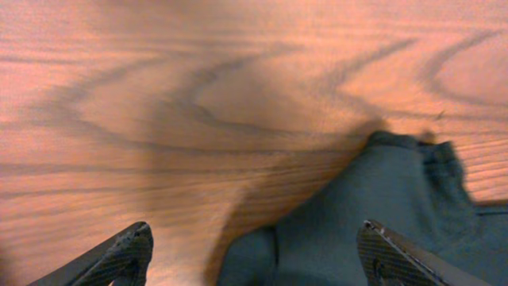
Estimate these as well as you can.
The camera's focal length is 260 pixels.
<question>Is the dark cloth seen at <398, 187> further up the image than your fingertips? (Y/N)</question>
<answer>Y</answer>
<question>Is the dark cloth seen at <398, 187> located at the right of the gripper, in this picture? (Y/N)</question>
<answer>Y</answer>
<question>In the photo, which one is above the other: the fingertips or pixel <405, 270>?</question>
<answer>the fingertips</answer>
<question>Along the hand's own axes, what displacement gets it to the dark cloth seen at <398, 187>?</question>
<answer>right: 9.8 centimeters, down: 3.3 centimeters, forward: 7.5 centimeters</answer>
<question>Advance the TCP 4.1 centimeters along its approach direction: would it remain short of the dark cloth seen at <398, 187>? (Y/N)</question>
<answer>Y</answer>
